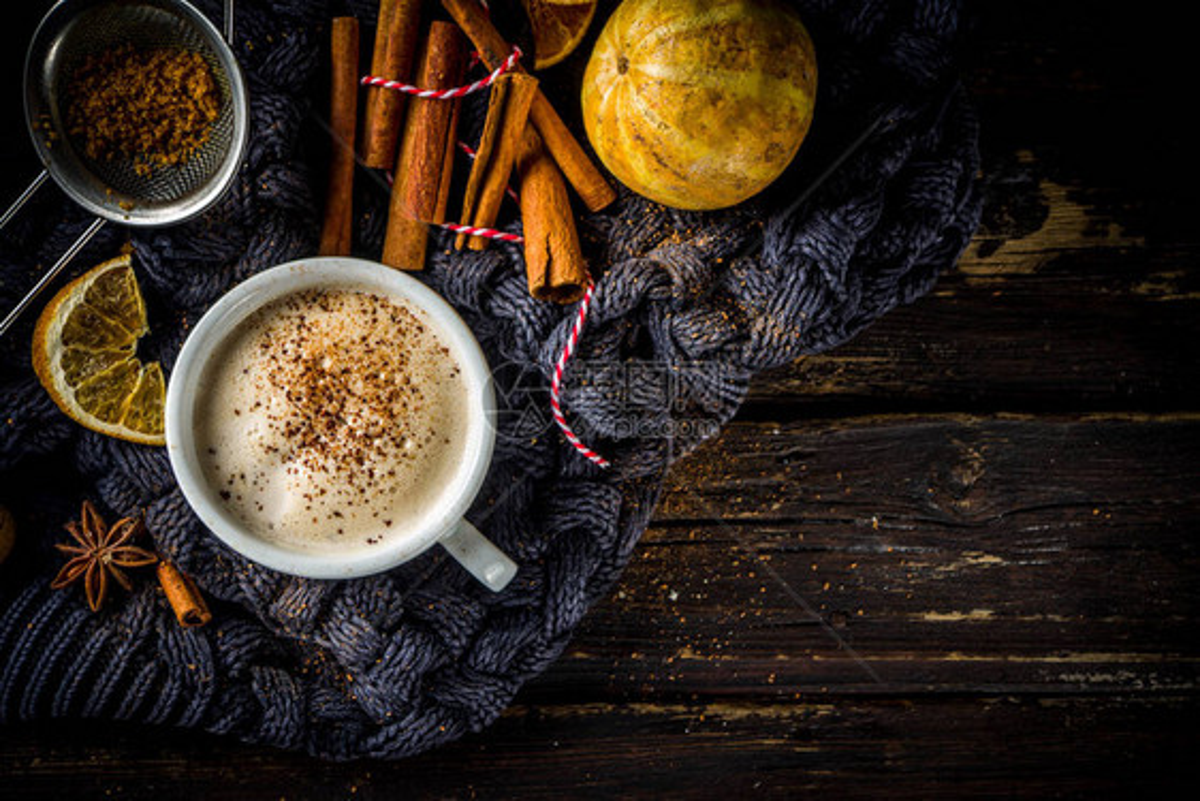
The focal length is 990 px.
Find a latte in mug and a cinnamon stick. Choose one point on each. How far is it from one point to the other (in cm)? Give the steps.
Latte in mug: pixel (332, 419), depth ~ 28.3 cm
Cinnamon stick: pixel (425, 150), depth ~ 30.2 cm
Gap across the image ~ 8.5 cm
Depth gap = 30.2 - 28.3 = 1.9 cm
Distance = sqrt(gap across the image**2 + depth gap**2) = sqrt(8.5**2 + 1.9**2) = 8.7 cm
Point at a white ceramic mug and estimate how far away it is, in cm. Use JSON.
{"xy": [402, 530], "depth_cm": 29.0}
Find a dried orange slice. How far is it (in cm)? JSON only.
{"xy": [101, 355], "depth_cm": 30.2}
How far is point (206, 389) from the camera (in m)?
0.287
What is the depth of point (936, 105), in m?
0.285
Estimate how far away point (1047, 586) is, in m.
0.358
